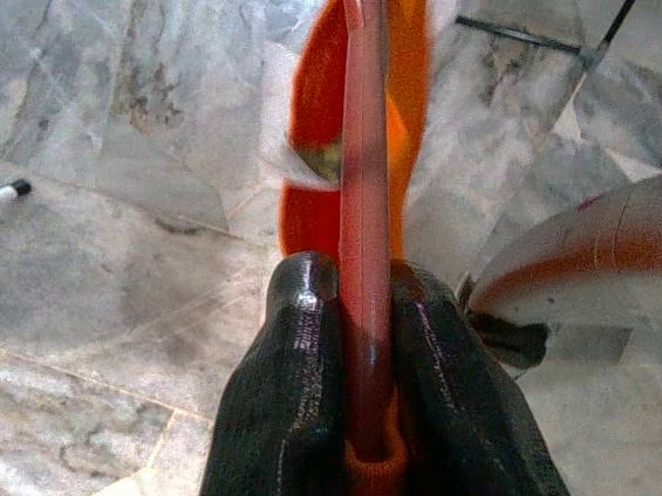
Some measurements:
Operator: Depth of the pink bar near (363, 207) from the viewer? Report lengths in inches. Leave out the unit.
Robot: 3
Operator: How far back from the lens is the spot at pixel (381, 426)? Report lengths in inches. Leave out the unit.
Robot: 3
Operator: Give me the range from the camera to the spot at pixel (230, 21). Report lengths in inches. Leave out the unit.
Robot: 41
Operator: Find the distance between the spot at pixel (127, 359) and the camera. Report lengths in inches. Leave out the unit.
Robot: 29
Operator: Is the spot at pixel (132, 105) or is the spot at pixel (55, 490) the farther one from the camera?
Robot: spot at pixel (132, 105)
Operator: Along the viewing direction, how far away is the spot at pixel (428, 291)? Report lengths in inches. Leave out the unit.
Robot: 3
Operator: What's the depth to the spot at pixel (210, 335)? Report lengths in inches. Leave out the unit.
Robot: 30
